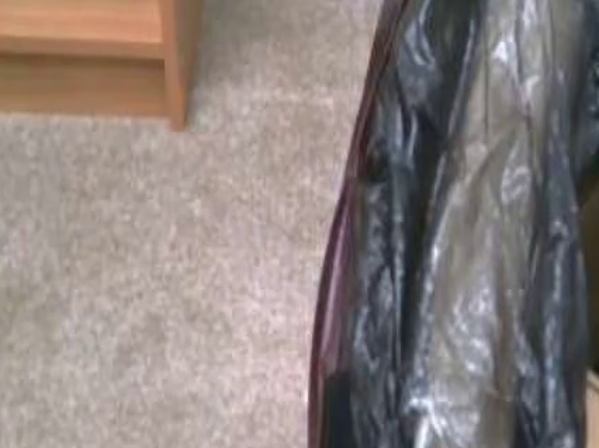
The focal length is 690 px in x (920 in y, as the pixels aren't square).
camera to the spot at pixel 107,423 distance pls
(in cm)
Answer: 48.2 cm from the camera.
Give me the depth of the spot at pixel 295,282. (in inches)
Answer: About 22.3 in.
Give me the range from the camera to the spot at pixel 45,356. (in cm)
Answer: Maybe 51.8 cm.
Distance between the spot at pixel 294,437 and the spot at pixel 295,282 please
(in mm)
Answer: Close to 117 mm.
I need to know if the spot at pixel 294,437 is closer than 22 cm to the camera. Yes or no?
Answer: No
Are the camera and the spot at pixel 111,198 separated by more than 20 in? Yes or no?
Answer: Yes
